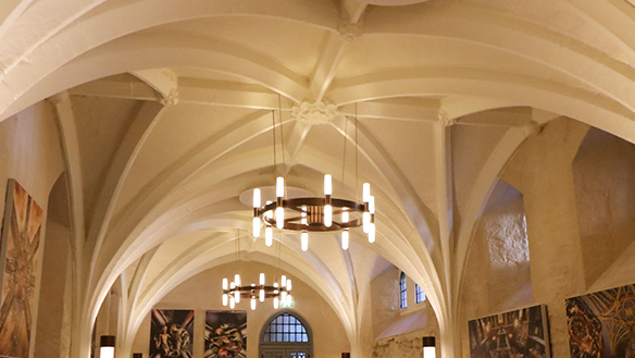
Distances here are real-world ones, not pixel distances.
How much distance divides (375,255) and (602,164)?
8765 millimetres

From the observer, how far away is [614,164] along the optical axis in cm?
829

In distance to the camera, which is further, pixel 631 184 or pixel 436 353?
pixel 436 353

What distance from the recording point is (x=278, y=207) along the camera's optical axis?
23.4 feet

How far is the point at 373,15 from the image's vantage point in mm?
6255

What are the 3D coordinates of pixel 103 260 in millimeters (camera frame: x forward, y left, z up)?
(9589, 3132, -1205)

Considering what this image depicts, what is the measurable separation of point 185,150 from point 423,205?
403 cm

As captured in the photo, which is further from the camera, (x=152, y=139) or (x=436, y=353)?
(x=436, y=353)

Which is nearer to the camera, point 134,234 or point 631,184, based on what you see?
point 631,184

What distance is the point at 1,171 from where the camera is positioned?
5.88 m

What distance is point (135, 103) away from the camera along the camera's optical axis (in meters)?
8.51

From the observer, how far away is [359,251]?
16796 mm

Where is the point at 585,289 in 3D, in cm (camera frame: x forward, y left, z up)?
(824, -343, -142)

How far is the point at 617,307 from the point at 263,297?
26.2 ft

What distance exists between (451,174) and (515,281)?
199 centimetres

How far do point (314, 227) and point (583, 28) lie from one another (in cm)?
416

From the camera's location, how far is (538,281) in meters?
9.37

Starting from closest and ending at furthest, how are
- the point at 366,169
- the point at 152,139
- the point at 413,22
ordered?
the point at 413,22, the point at 152,139, the point at 366,169

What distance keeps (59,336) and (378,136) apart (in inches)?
212

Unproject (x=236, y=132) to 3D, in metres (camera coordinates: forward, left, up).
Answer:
(9.46, 1.17, 0.67)

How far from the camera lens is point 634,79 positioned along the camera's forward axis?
5840mm

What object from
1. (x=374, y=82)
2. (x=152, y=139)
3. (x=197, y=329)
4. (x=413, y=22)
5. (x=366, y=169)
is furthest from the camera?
(x=197, y=329)

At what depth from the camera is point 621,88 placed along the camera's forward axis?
233 inches
